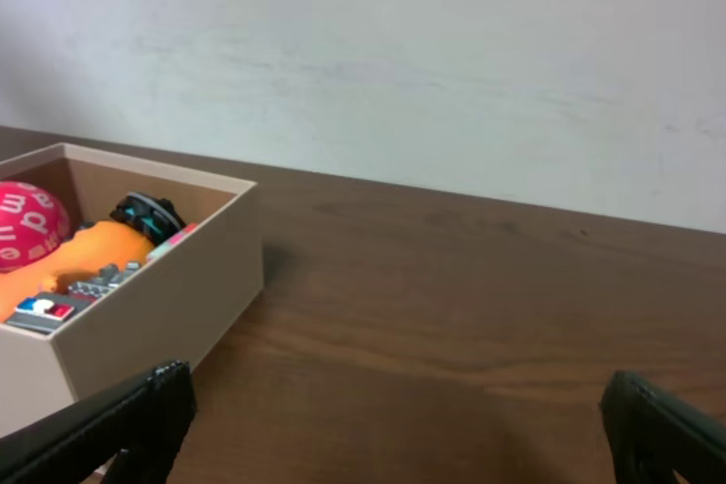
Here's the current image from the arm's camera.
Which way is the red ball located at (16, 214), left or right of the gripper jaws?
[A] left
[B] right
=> A
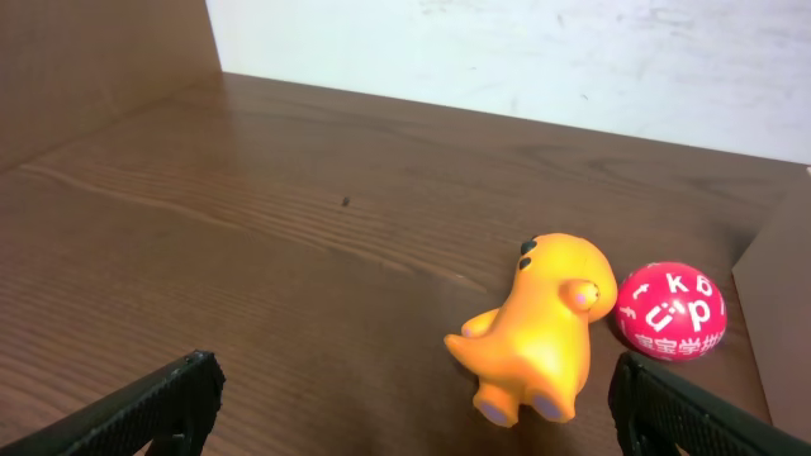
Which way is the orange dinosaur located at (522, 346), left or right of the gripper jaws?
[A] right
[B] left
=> A
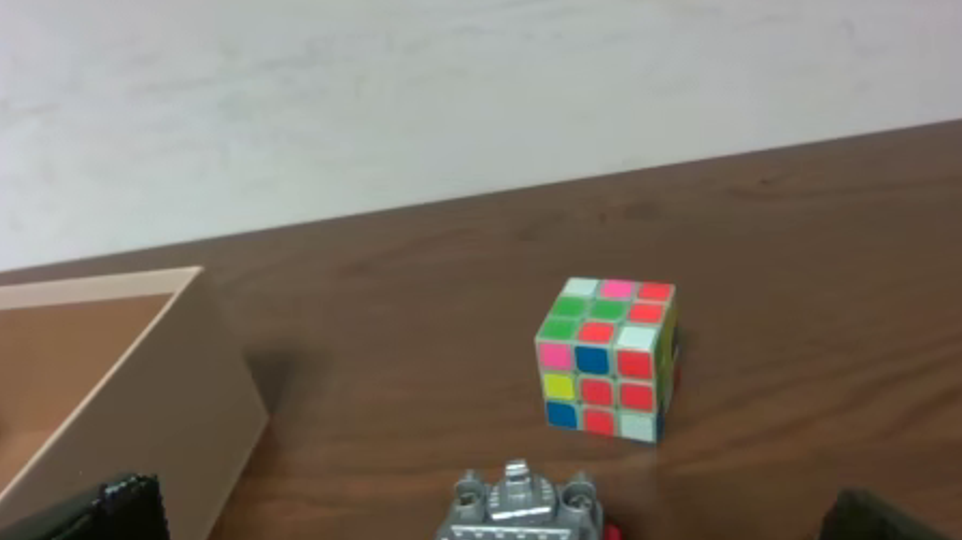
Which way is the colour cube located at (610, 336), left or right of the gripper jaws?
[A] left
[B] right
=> B
